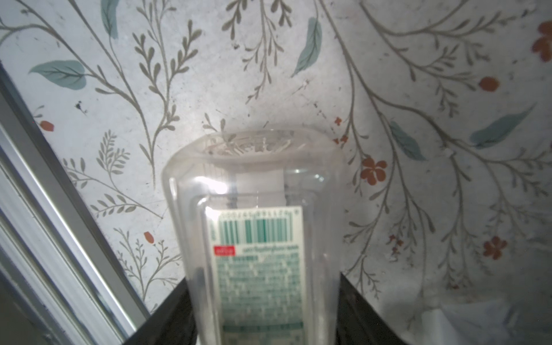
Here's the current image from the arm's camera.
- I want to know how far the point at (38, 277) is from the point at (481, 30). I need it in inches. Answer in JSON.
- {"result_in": 12.3}
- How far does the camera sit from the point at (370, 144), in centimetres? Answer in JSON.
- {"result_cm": 10.7}
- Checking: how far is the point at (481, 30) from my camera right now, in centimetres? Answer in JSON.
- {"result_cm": 9.3}
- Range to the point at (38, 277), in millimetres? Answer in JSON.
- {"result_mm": 145}
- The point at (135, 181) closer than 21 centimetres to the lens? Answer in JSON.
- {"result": true}
